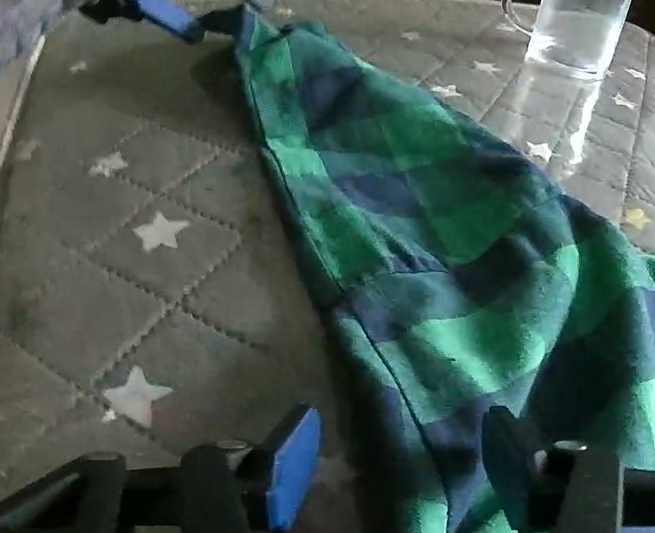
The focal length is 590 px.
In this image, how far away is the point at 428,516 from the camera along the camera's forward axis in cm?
15.5

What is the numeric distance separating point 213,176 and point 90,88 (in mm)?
143

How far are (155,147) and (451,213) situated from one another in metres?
0.171

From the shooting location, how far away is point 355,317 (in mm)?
226

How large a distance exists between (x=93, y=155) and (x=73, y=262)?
0.088 metres

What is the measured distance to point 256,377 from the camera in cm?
22.0

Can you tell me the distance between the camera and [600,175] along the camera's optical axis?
0.355 meters

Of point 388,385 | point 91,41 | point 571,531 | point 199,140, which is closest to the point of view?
point 571,531

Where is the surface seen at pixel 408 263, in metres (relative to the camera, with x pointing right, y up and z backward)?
(0.034, 0.001, -0.251)

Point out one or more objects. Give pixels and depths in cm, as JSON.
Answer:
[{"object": "grey quilted table", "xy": [98, 235], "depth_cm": 27.0}]

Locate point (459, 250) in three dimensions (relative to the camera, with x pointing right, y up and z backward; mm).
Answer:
(59, 7, -261)

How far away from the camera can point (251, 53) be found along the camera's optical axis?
1.159 ft

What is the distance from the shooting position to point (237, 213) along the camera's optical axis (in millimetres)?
288

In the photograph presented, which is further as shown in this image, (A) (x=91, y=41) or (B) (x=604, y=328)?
(A) (x=91, y=41)

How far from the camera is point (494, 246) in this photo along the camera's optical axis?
25.8 centimetres

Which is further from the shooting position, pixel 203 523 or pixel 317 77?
pixel 317 77

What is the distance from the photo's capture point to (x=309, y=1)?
1.750 ft

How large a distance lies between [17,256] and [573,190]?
1.017 feet
